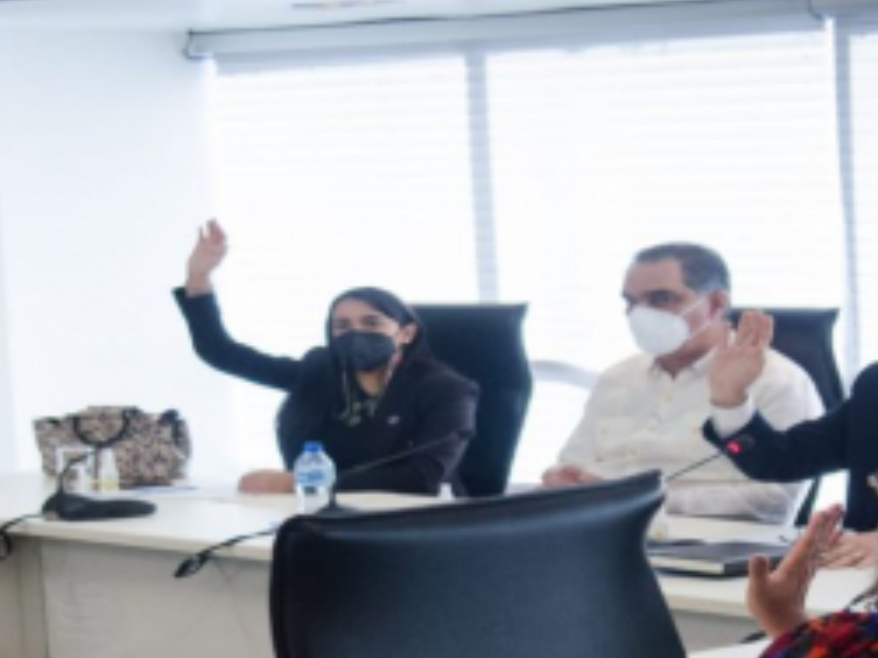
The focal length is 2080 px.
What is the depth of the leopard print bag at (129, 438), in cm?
487.9
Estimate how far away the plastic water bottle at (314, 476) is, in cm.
441.6
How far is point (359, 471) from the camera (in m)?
4.547
